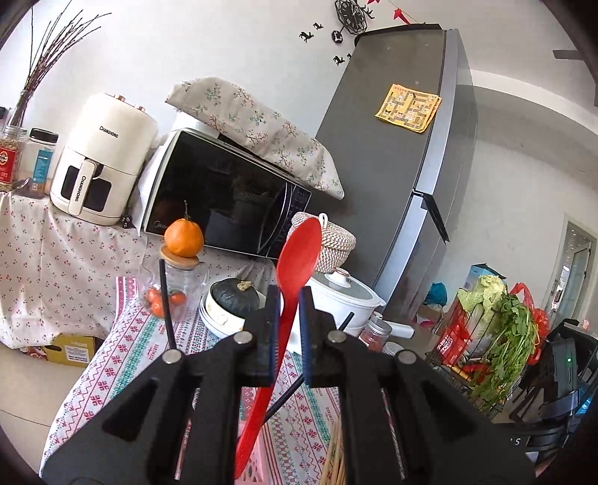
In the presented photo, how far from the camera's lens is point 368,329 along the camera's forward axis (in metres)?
0.43

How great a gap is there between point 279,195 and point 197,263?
1.042 feet

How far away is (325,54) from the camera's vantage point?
2.944ft

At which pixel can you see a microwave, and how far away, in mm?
(228,194), 542 mm

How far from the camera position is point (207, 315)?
15.90 inches

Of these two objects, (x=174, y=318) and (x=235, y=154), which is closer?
(x=174, y=318)

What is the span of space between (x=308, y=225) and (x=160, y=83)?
782 mm

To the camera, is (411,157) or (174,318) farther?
(411,157)

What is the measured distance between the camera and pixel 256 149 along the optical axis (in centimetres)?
52.2

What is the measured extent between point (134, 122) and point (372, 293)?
2.286ft

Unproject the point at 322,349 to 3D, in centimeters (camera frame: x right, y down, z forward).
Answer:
(1.2, 4.1, 7.5)

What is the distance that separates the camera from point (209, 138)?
17.78 inches

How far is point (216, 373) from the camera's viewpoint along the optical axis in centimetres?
5.8

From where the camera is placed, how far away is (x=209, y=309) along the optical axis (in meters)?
0.41

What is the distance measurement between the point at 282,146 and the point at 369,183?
1.205 ft

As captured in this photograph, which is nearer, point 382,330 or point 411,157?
point 382,330

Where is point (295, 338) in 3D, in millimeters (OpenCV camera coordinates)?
(15, 215, 442)

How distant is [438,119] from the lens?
23.71 inches

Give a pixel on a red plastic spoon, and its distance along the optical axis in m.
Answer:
[299,257], 0.134 m
